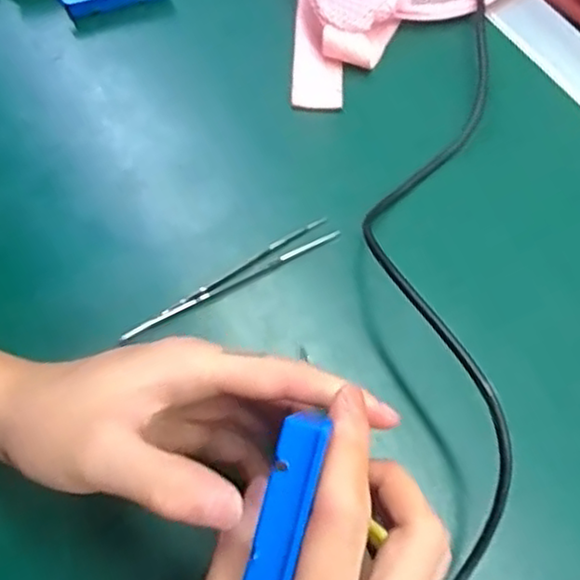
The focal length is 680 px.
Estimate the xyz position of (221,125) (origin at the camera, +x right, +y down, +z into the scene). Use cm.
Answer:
(-4.3, -10.1, 41.4)

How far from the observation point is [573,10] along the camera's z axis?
45.7cm

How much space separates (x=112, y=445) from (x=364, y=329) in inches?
7.36

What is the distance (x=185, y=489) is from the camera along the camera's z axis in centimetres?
22.8

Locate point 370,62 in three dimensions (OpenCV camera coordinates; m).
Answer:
(0.050, -0.143, 0.429)

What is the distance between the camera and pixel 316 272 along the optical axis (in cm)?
38.4

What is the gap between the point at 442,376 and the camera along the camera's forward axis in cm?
37.4

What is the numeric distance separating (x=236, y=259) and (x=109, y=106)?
0.13m

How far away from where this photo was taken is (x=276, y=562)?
0.23m

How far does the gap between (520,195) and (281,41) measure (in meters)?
0.17

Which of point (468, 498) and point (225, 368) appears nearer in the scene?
point (225, 368)

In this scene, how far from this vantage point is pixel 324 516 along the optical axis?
0.733 ft

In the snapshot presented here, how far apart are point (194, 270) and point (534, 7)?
294 mm

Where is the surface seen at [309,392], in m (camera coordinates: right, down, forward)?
(0.007, 0.038, 0.254)

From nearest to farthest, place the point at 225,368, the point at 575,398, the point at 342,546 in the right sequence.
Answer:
the point at 342,546
the point at 225,368
the point at 575,398

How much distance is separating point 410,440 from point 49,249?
0.731 ft

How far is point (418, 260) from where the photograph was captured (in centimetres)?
39.6

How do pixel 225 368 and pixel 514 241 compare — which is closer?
pixel 225 368

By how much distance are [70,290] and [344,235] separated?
0.510 feet

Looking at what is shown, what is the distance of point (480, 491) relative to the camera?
0.35 meters

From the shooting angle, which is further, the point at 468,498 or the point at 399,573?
the point at 468,498

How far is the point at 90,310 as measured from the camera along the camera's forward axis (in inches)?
13.87

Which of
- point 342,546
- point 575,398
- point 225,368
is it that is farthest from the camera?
point 575,398
